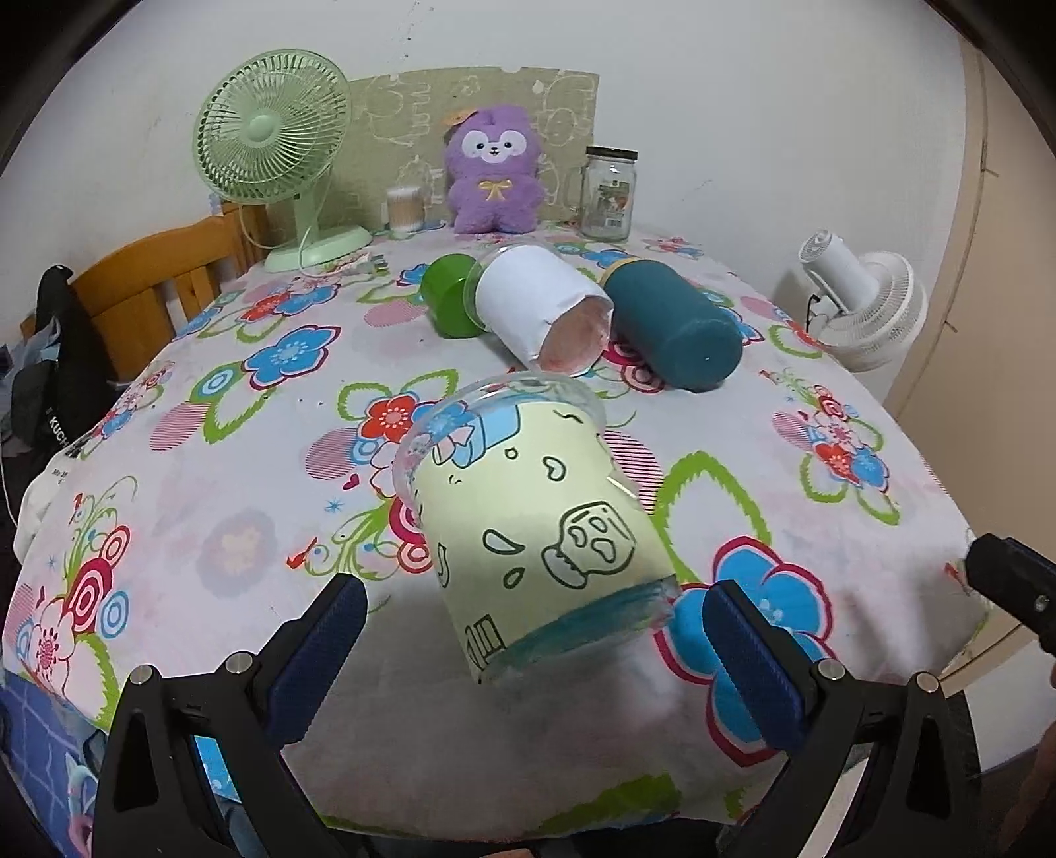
Planning a pinch grasp on the yellow cartoon cup: how wide is it? Give it in cm. Roughly is fine. -> I'd say 6 cm.
closer to camera: the floral tablecloth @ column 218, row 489 or the yellow cartoon cup? -> the yellow cartoon cup
